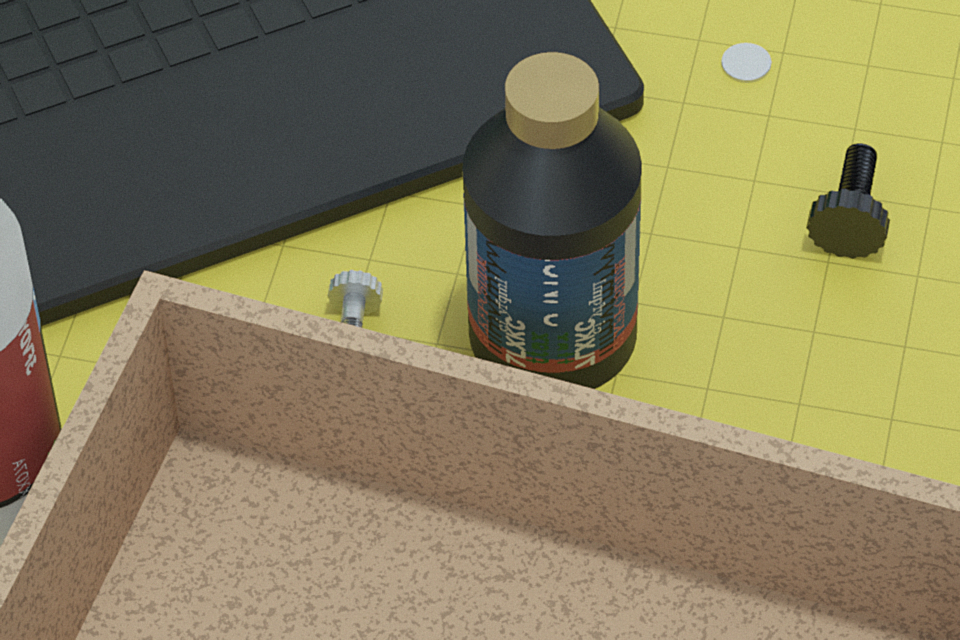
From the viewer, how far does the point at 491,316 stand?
1.12 meters

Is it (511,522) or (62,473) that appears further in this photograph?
(511,522)

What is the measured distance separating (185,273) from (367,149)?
3.21 inches

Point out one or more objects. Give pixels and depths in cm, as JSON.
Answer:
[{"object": "bolt", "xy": [850, 210], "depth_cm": 115.7}]

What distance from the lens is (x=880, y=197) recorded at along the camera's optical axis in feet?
3.92

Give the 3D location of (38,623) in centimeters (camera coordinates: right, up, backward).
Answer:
(-14.0, -9.6, -104.3)

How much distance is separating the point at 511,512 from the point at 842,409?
0.12m

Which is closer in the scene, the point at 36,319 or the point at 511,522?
the point at 36,319

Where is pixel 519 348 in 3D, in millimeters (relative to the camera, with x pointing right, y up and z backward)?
(13, -10, -1124)

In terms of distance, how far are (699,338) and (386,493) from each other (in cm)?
12.7

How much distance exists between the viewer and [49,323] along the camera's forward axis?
1.17m

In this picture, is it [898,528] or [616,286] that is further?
[616,286]

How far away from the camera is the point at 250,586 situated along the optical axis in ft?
3.59

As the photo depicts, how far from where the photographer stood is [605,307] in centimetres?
111.2

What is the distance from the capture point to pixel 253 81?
122.0 cm

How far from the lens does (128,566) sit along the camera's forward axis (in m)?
1.10

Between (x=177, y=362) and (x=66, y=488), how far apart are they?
8.3 cm

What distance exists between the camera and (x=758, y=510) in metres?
1.06
